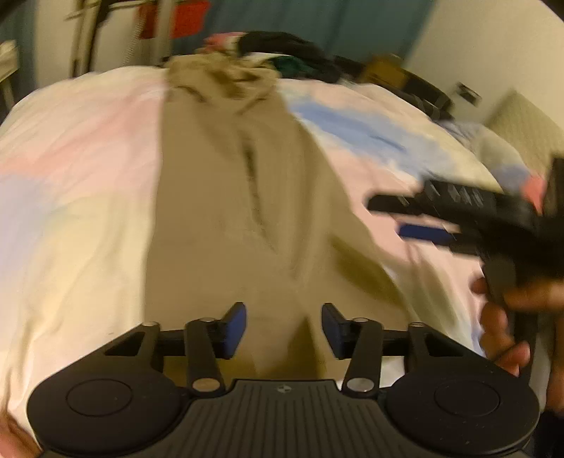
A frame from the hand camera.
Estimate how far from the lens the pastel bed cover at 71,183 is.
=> 23cm
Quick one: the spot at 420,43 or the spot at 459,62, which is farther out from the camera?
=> the spot at 420,43
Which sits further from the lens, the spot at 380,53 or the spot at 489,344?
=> the spot at 380,53
